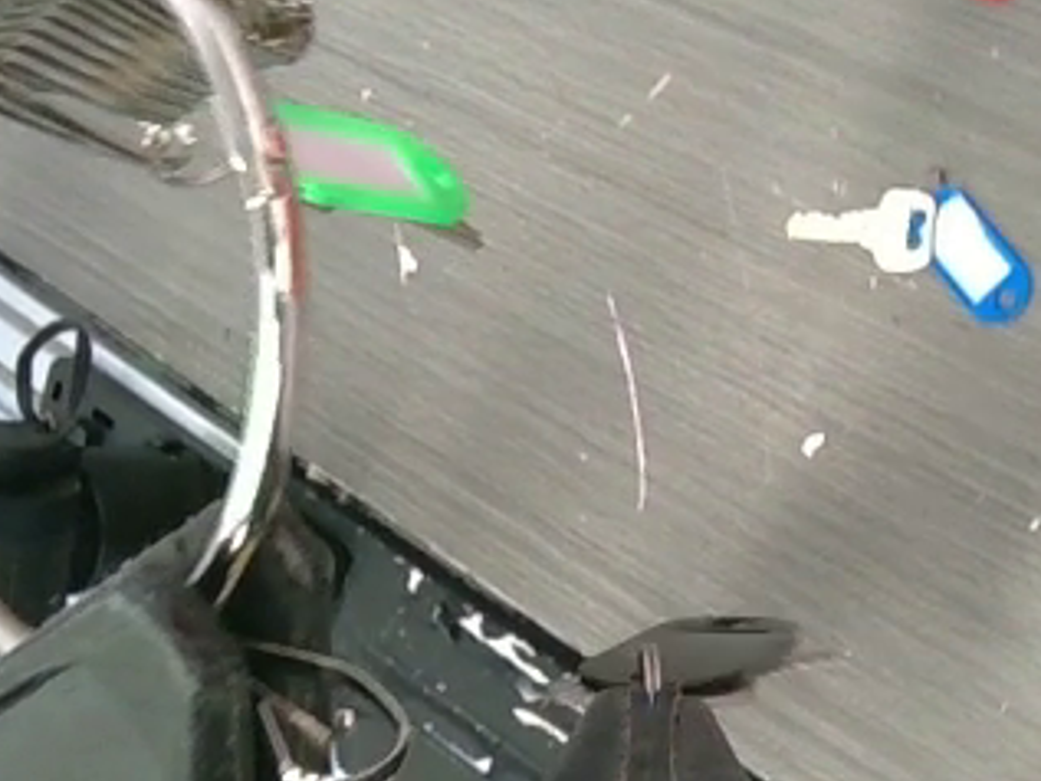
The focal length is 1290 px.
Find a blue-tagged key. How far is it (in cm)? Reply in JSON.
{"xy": [990, 274], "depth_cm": 40.2}
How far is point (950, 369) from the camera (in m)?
0.414
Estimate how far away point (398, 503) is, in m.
0.530
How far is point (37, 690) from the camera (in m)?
0.133
